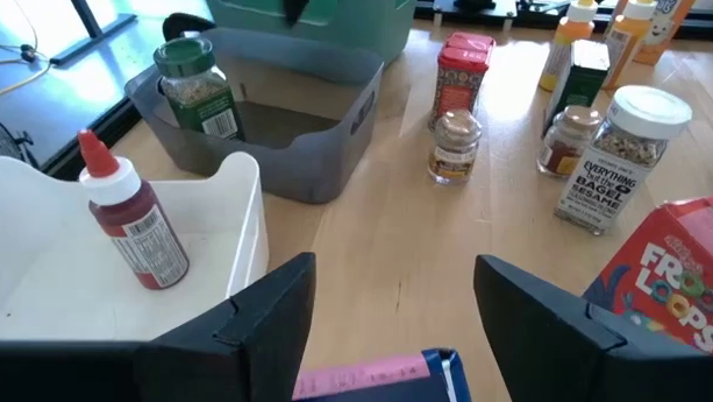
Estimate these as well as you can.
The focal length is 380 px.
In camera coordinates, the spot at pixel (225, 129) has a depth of 33.5 centimeters.
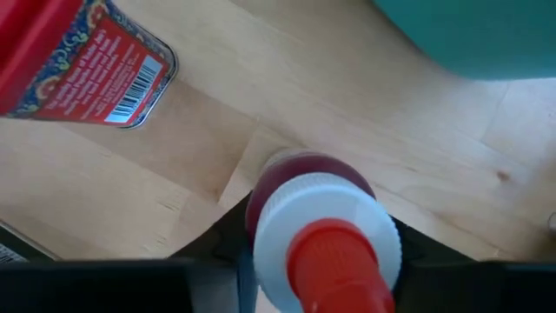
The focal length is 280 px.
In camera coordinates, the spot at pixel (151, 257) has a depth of 14.5 centimeters.
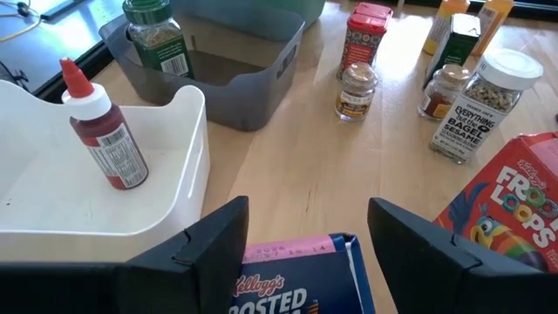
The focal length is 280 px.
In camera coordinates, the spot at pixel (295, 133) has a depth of 32.4 centimeters.
